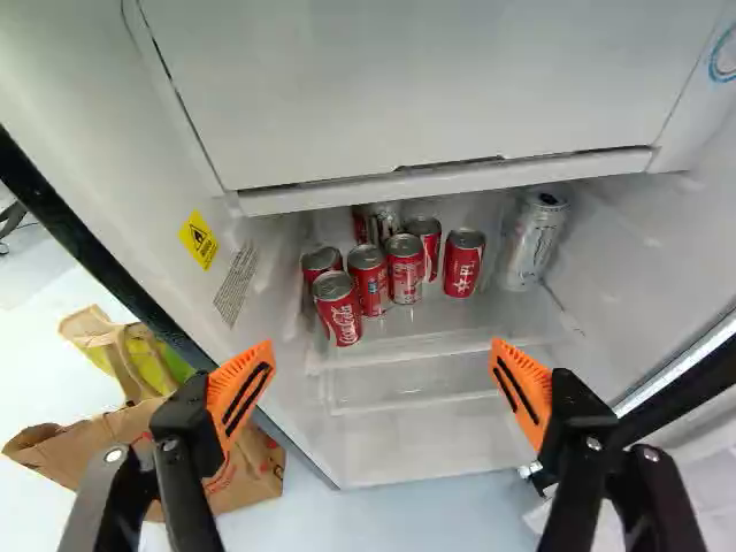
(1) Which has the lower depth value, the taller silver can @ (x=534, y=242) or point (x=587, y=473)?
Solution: point (x=587, y=473)
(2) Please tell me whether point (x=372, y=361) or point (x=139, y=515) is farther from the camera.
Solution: point (x=372, y=361)
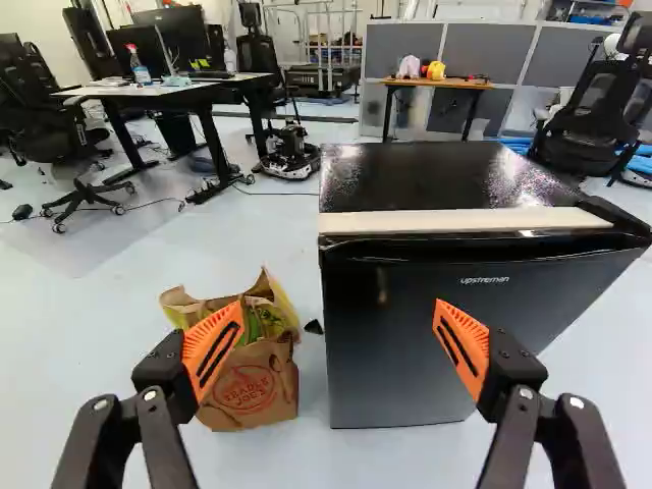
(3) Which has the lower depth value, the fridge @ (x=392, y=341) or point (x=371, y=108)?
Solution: the fridge @ (x=392, y=341)
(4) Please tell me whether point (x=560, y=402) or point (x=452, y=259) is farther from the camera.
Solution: point (x=452, y=259)
